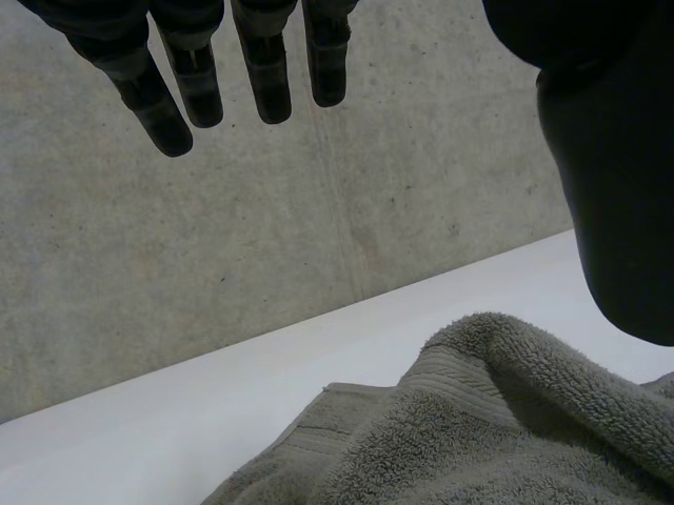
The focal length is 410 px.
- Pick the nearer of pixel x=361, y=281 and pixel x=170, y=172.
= pixel x=170, y=172
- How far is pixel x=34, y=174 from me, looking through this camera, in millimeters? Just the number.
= 523
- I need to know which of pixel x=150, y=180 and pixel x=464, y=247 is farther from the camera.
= pixel x=464, y=247
